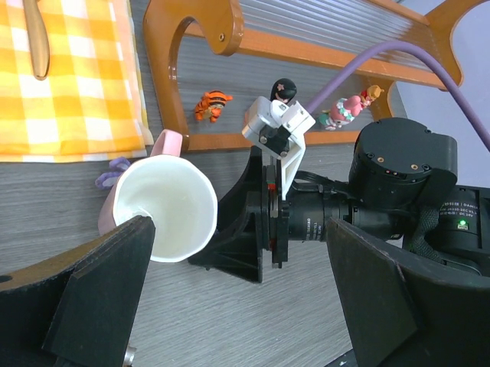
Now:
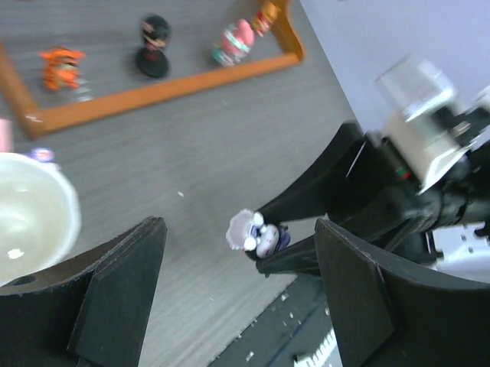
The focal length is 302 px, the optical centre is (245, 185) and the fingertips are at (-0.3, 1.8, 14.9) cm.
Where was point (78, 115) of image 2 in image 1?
[215, 143]
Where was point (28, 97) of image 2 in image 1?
[183, 122]
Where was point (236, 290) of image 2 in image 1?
[301, 337]
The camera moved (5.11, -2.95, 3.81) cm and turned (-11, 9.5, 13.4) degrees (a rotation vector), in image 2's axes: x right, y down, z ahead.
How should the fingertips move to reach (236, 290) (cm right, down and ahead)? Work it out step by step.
Same point in image 1: (301, 337)
Lens distortion: small
Without the rotation = (301, 337) rotated by (11, -9.5, -13.4) degrees = (273, 258)
Shift in x = 273 − 236 = 37 px
Pixels from centre = 273 − 245 = 28 px
Depth = (focal length × move right − pixels from centre × move ahead) ÷ shift = (302 × 5.11 − 28 × 3.81) ÷ 37 = (1543.22 − 106.68) ÷ 37 = 1436.54 ÷ 37 = 38.8 cm
Right of the camera = (x − centre x) × depth ÷ focal length = (236 − 245) × 38.8 ÷ 302 = -1.2 cm
Down from the camera = (y − centre y) × depth ÷ focal length = (290 − 185) × 38.8 ÷ 302 = 13.5 cm
Offset = (right, down, depth) − fingertips = (-1.2, 13.5, 38.8) − (-0.3, 1.8, 14.9) = (-0.9, 11.7, 23.9) cm
Between the fingers? no
